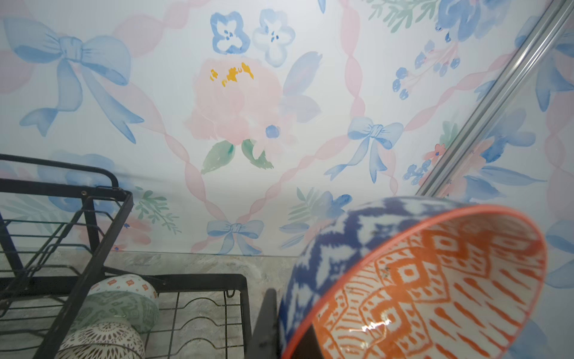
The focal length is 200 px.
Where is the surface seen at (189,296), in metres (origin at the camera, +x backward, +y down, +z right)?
(-0.406, 0.211, -0.187)

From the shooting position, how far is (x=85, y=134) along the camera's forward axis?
0.347 meters

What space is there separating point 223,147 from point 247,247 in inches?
11.17

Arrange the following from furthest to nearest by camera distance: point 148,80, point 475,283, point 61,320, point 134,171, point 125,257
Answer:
point 125,257 → point 134,171 → point 148,80 → point 61,320 → point 475,283

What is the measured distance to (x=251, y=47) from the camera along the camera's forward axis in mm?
340

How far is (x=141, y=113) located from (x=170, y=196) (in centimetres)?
16.6

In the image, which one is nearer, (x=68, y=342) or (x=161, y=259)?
(x=68, y=342)

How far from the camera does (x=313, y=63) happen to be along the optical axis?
37.2cm

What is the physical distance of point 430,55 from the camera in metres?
0.407

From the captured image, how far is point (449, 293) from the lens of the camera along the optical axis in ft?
0.338

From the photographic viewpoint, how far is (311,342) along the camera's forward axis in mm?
63

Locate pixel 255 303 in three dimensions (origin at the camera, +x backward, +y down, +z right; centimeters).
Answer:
(-46.0, 25.3, -6.2)

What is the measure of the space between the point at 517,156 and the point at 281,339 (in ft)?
2.082

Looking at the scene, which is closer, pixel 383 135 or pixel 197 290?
pixel 197 290

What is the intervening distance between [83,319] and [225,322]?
0.713 ft

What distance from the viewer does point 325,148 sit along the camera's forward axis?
46.6cm

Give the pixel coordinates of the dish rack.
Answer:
[62,190]

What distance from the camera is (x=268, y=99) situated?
0.386 metres

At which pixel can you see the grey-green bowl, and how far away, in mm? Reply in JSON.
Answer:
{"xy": [121, 306], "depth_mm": 295}
